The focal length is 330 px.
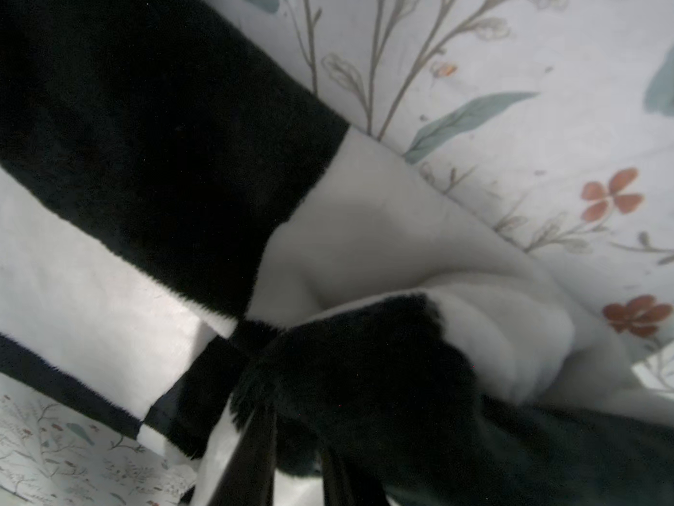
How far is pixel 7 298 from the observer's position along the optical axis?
0.144m

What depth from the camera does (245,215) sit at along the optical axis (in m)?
0.104

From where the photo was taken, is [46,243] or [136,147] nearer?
[136,147]

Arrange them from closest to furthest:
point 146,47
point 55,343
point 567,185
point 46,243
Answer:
point 146,47 < point 567,185 < point 46,243 < point 55,343

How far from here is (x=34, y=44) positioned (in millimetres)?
77

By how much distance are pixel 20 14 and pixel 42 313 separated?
0.417 ft

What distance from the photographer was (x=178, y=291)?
0.361ft

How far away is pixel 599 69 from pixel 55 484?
1.876ft

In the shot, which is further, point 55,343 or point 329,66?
point 55,343

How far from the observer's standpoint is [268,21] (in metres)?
0.087

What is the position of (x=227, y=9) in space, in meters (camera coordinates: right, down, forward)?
(-0.031, -0.064, 0.086)

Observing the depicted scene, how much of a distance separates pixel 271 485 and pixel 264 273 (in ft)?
0.193

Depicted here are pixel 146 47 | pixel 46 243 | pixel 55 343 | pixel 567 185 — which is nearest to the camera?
pixel 146 47

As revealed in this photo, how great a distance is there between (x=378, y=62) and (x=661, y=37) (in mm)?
64

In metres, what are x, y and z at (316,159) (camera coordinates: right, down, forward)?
(-0.007, -0.026, 0.097)

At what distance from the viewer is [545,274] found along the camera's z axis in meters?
0.114

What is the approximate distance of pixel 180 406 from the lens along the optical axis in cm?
17.5

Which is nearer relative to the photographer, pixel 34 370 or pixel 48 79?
pixel 48 79

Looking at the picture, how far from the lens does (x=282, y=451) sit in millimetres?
101

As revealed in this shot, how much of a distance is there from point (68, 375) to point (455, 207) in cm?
21.7

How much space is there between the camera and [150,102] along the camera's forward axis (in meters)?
0.085

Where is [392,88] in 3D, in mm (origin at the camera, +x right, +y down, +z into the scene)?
(16, -44, 94)
